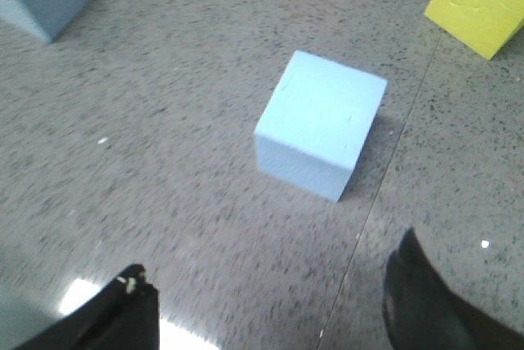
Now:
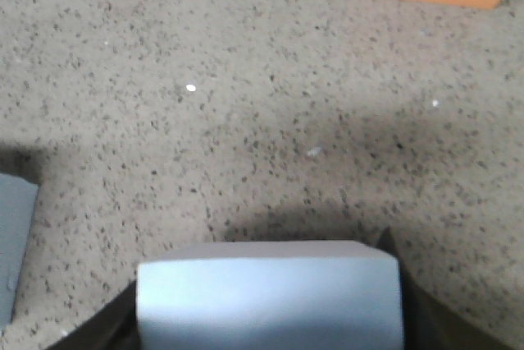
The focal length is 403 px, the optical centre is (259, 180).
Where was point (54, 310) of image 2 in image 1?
[73, 45]
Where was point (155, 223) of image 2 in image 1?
[140, 26]
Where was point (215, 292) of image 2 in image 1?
out of view
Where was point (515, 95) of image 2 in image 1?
[337, 29]
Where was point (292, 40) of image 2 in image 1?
out of view
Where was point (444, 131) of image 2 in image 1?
[297, 33]
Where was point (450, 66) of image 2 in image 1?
[314, 8]
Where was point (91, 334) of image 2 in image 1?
on the gripper
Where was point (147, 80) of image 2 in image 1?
out of view
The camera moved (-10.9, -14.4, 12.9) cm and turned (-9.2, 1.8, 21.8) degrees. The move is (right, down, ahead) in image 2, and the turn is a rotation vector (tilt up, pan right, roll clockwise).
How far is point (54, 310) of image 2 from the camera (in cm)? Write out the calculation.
In image 1: (73, 45)
Lens distortion: small
With the camera's turn undone = (73, 45) rotated by (9.2, -1.8, -21.8) degrees = (-6, 57)
Parallax in y = 57 − 310 = -253 px
Pixels from centre = 57 − 180 = -123 px
Depth = (focal length × move down − pixels from centre × move ahead) / parallax = (403 × (-14.4) − (-123) × 12.9) / (-253) = (-5803.2 − (-1586.7)) / (-253) = -4216.5 / (-253) = 16.7 cm
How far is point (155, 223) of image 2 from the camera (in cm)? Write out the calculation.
In image 1: (140, 26)
Lens distortion: small
With the camera's turn undone = (140, 26) rotated by (9.2, -1.8, -21.8) degrees = (52, 10)
Parallax in y = 10 − 223 = -213 px
Pixels from centre = 10 − 180 = -170 px
Depth = (focal length × move down − pixels from centre × move ahead) / parallax = (403 × (-14.4) − (-170) × 12.9) / (-213) = (-5803.2 − (-2193)) / (-213) = -3610.2 / (-213) = 16.9 cm
